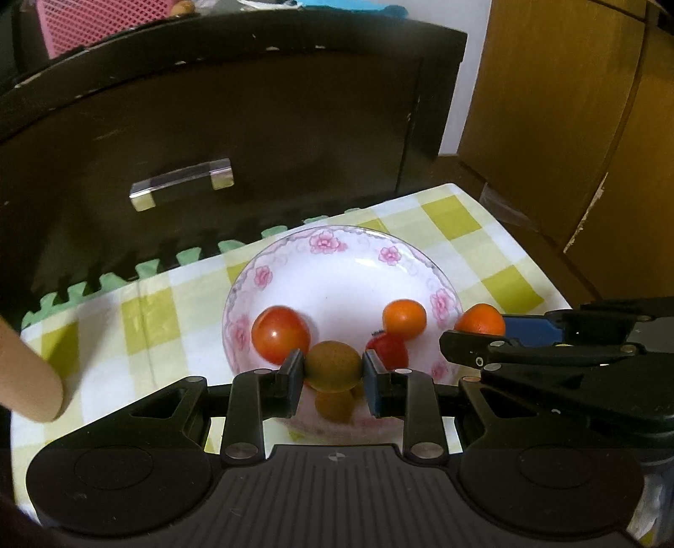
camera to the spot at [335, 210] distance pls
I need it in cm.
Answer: About 34.1 centimeters.
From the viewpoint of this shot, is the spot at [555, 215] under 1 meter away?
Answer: Yes.
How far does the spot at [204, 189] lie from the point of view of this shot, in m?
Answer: About 0.240 meters.
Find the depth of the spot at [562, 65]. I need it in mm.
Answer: About 423 millimeters.
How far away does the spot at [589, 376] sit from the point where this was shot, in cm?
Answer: About 7.3 centimeters.
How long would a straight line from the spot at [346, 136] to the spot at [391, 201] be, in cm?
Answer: About 10.0 centimeters.
